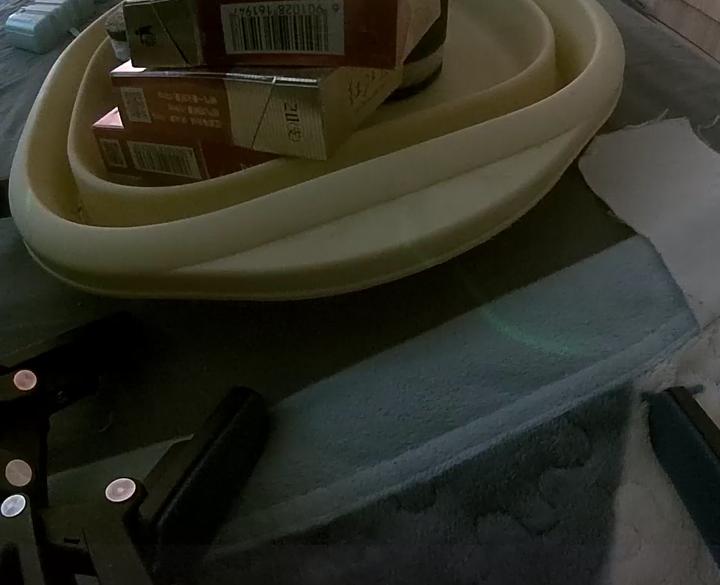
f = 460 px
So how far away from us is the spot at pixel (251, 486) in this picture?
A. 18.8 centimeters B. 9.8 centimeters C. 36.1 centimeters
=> B
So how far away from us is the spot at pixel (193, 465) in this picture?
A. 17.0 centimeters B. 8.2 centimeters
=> B
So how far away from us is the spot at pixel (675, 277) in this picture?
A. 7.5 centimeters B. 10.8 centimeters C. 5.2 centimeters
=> B
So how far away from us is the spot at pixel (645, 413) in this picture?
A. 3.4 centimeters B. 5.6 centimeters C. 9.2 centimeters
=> C
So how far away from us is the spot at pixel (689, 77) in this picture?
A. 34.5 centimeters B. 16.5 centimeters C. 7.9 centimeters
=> B
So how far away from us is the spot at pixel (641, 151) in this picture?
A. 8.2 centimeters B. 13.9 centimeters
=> B
